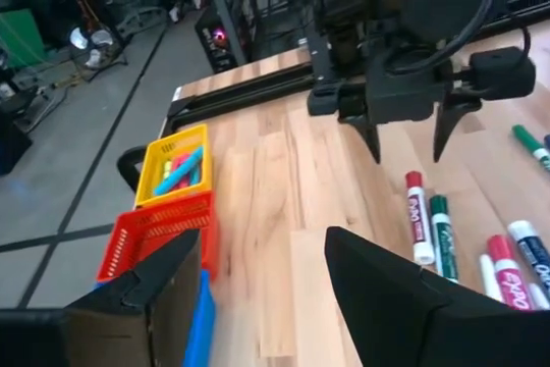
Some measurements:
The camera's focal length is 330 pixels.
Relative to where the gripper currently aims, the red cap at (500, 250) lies 23.3 cm to the right and 10.2 cm down.
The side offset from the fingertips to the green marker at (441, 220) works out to 20.2 cm to the right.
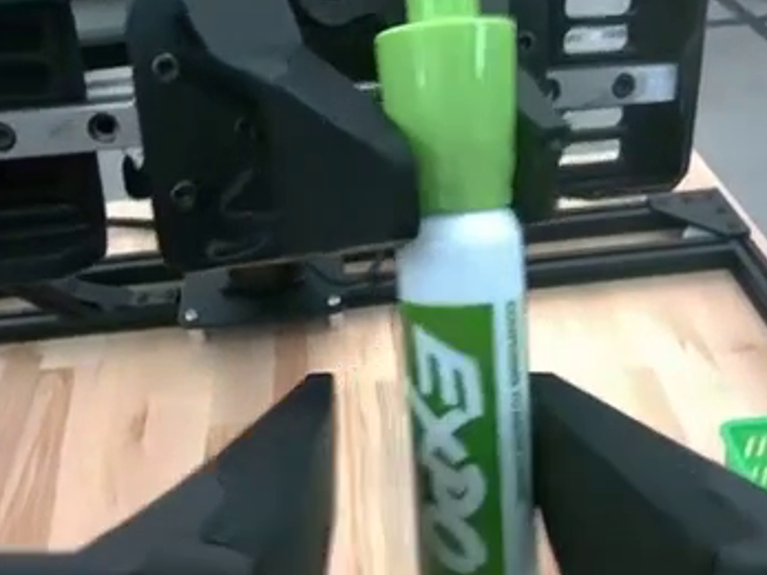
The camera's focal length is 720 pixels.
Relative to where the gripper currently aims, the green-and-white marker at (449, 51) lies 0.1 cm to the right and 5.0 cm up.
